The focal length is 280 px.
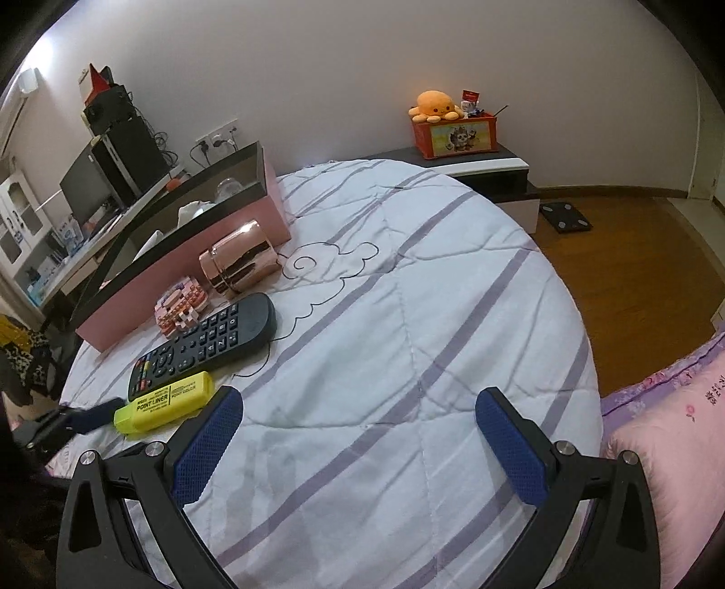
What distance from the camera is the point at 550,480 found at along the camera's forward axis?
0.05m

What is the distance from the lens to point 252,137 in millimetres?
1006

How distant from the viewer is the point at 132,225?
336mm

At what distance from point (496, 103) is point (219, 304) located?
135.2 centimetres

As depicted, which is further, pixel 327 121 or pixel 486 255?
pixel 327 121

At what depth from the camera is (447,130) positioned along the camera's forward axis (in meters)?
0.84

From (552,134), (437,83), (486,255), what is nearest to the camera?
(486,255)

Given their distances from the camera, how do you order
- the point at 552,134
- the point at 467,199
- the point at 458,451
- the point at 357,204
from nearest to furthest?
the point at 458,451, the point at 467,199, the point at 357,204, the point at 552,134

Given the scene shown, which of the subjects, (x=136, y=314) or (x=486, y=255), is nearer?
(x=486, y=255)

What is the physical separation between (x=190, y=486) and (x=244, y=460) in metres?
0.06

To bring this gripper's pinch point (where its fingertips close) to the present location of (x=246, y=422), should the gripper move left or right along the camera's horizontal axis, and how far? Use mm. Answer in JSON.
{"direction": "left", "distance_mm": 58}

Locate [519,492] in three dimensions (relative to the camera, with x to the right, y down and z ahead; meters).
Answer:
(0.051, 0.057, 0.063)

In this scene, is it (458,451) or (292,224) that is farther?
(292,224)

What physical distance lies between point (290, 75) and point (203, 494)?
126.5 cm

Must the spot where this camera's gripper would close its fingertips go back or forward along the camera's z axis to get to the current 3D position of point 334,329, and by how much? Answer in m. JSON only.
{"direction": "forward", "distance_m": 0.022}

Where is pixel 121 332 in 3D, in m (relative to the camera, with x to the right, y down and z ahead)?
(-0.254, 0.024, 0.220)

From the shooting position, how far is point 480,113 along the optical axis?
0.83 meters

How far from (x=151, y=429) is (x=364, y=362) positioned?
0.509 ft

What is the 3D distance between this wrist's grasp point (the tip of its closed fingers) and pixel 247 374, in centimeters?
6.7

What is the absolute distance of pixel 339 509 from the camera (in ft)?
0.30

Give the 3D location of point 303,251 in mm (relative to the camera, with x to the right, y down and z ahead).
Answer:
(-41, -44, 208)

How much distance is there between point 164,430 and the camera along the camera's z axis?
137 millimetres

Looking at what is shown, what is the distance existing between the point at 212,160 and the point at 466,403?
1390 millimetres

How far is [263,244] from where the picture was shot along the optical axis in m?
0.18

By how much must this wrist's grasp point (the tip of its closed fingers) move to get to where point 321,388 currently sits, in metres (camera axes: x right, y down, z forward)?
(-0.018, 0.001, 0.001)

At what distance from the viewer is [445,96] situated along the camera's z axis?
754mm

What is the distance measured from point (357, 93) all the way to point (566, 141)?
3.567 ft
